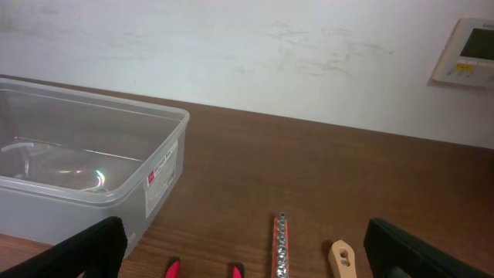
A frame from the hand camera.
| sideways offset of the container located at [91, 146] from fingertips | 25.1 cm to the left. |
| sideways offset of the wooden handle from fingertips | 10.9 cm to the right. |
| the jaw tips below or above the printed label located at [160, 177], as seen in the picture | Below. |
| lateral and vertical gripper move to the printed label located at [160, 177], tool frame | 9.6 cm to the left and 8.5 cm down. |
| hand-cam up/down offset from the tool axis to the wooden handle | 16.5 cm down. |
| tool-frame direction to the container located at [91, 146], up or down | Down. |
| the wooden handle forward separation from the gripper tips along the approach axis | 13.0 cm. |
